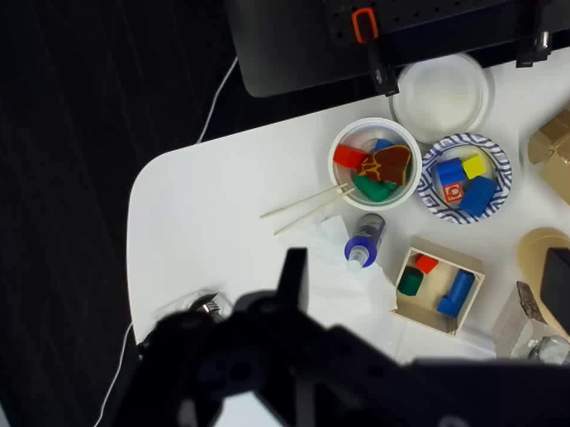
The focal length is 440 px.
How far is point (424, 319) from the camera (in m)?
0.786
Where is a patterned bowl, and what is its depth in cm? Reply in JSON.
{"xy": [462, 146], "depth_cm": 71.3}
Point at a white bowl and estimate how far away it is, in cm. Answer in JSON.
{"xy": [364, 131], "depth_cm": 72.7}
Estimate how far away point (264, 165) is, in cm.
80.9
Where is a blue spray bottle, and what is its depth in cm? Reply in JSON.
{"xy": [361, 248], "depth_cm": 66.1}
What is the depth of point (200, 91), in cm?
157.6
